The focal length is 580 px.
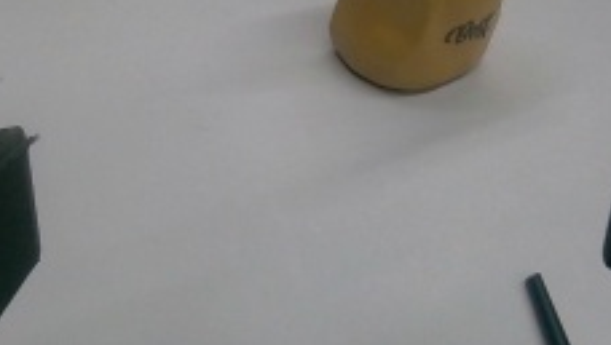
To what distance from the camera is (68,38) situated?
0.297 m

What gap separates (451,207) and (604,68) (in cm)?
15.6

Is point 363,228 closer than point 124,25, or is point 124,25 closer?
point 363,228

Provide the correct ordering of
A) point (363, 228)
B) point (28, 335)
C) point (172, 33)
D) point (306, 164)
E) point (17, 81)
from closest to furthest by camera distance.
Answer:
point (28, 335) < point (363, 228) < point (306, 164) < point (17, 81) < point (172, 33)

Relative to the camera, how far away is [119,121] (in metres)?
0.252

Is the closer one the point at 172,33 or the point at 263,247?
the point at 263,247

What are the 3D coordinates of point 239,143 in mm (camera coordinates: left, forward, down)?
(29, 249, -13)

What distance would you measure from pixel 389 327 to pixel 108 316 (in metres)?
0.089

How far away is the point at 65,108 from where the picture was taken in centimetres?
25.4

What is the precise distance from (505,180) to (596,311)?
63mm

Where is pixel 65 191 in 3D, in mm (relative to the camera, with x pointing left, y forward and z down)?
(92, 218, 7)

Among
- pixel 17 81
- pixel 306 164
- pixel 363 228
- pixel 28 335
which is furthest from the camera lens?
pixel 17 81

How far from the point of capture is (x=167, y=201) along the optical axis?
220 mm

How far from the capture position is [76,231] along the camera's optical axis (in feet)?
0.672

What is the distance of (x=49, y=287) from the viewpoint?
0.614ft

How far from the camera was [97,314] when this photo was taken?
0.182m

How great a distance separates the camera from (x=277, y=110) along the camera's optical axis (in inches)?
10.58

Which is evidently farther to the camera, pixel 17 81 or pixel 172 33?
pixel 172 33

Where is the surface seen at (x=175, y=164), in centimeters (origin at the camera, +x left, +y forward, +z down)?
(5.3, 23.6, -0.3)

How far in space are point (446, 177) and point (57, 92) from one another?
17.9 centimetres

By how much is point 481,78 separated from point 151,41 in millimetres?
175

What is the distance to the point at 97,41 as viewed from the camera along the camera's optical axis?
29.8cm

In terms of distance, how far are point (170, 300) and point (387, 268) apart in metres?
0.075
